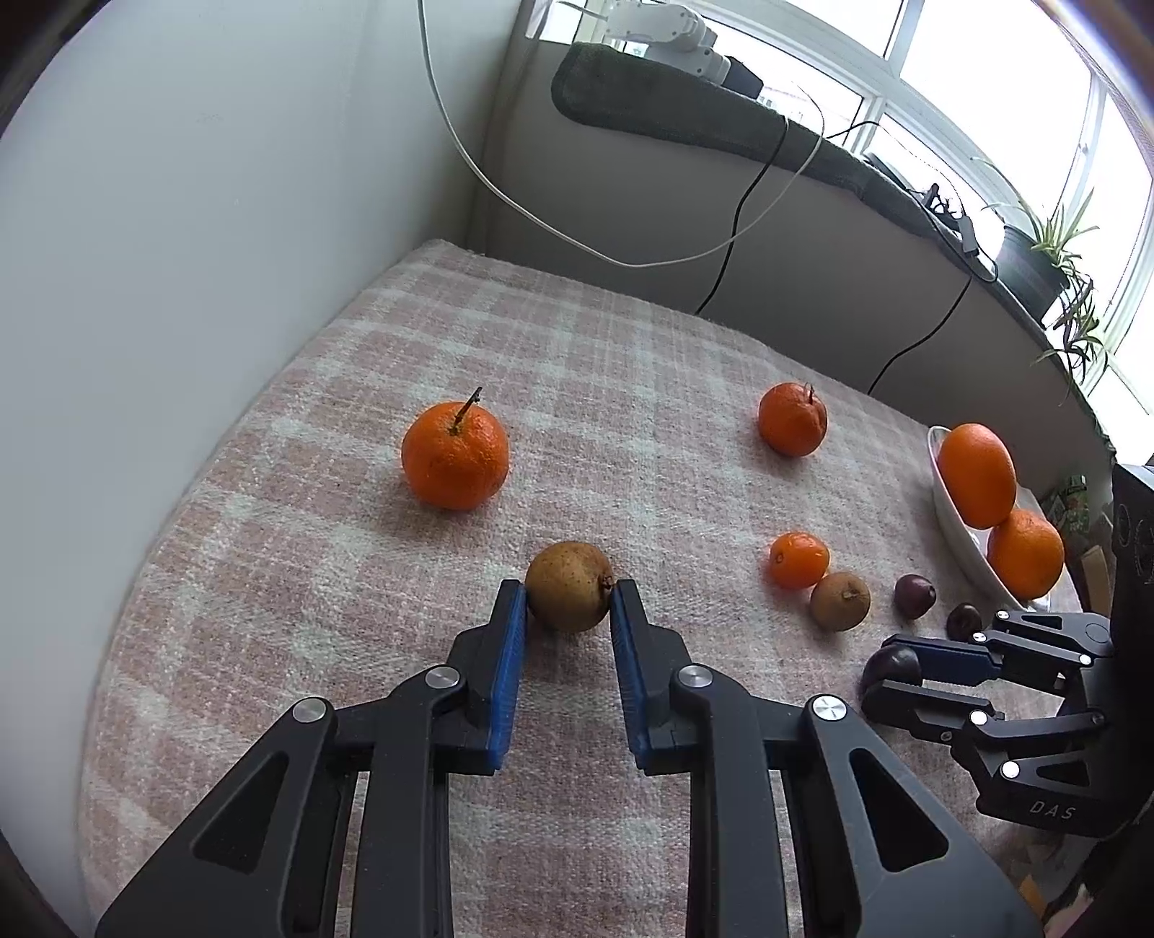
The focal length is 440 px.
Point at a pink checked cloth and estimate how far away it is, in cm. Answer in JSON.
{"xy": [620, 346], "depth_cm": 25.0}
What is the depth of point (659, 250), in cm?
38.8
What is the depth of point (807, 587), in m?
0.169
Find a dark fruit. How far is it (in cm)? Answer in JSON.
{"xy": [891, 665], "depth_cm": 12.7}
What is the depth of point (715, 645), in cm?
14.2
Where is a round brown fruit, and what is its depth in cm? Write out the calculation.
Pixel: (569, 584)
Endpoints: (556, 631), (579, 541)
Size in the image = sqrt((579 - 556)**2 + (631 - 541)**2) = 93 px
Real size ~ 2.7 cm
Distance from the camera = focal length * real size / size in the image = 440 * 2.7 / 93 = 12.8 cm
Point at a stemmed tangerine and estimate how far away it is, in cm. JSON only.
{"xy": [454, 454], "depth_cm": 13.7}
